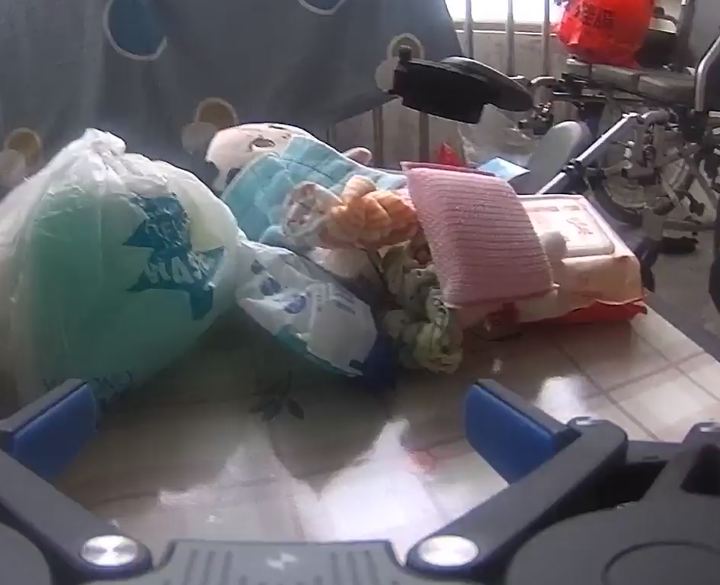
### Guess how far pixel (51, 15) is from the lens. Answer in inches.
Approximately 48.9 inches.

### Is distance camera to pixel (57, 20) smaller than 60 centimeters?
no

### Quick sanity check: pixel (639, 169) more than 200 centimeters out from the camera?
no

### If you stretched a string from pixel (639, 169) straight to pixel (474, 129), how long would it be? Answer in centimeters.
approx 70.4 centimeters

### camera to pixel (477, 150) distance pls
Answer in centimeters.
I'd estimate 162.6 centimeters.

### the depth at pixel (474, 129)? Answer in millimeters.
About 1659 millimeters.

